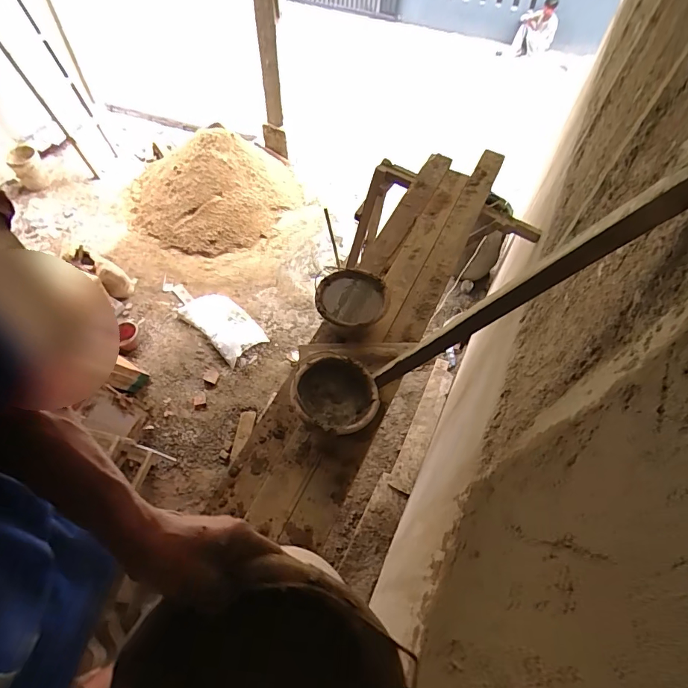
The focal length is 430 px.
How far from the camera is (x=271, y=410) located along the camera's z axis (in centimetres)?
138.9

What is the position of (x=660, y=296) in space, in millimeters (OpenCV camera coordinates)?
(454, -68, 619)

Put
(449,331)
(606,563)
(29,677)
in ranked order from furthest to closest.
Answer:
(449,331)
(606,563)
(29,677)

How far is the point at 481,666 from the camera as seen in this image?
612 millimetres

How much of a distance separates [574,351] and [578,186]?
1.273 meters

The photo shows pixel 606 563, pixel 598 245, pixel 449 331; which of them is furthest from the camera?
pixel 449 331

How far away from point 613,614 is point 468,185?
1.984 m

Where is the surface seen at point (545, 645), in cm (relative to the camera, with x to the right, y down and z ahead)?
(22.8, 34.1, 48.7)

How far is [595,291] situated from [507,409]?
0.455 metres

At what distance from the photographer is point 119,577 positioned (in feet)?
1.804

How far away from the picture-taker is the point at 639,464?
1.499 ft

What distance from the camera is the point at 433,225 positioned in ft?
6.408

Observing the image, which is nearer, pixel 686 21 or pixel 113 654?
pixel 113 654

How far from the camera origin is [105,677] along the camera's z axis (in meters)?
0.712

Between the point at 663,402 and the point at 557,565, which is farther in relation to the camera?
the point at 557,565

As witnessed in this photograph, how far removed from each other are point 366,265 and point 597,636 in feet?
5.250

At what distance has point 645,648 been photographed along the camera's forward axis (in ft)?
1.111

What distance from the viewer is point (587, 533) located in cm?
50.4

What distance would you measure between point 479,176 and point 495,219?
24.3cm

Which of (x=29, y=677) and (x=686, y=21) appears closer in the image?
(x=29, y=677)

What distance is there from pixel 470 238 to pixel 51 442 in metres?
2.016

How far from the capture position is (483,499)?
102.6 cm

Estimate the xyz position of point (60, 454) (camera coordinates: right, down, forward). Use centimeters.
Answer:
(-22.4, 8.7, 34.0)
